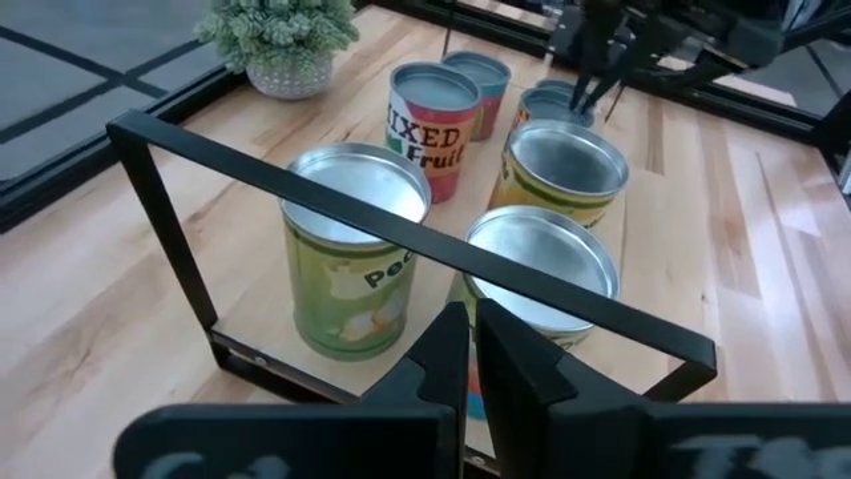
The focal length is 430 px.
<question>Which side of the fingers is the pink-labelled can @ <488, 72> on, and how far over, in inches?</question>
<answer>Right 1.7 inches.</answer>
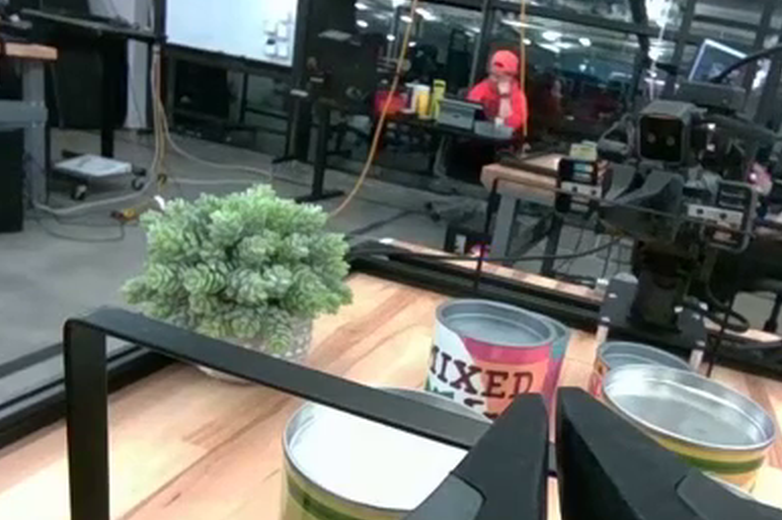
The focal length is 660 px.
<question>Which side of the fingers is the pink-labelled can @ <491, 351> on, and how far over, in inches?</question>
<answer>Left 0.4 inches.</answer>
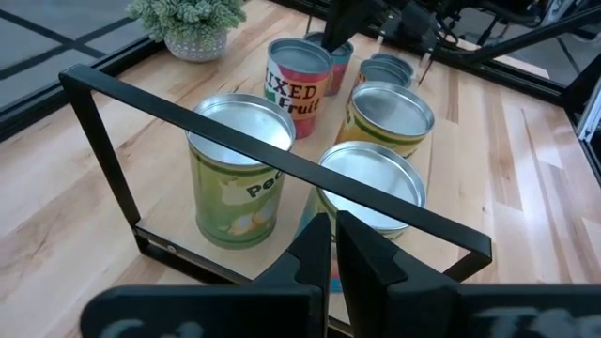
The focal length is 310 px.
<question>Which side of the fingers is the pink-labelled can @ <343, 53> on, and how far over, in inches?</question>
<answer>Right 1.6 inches.</answer>
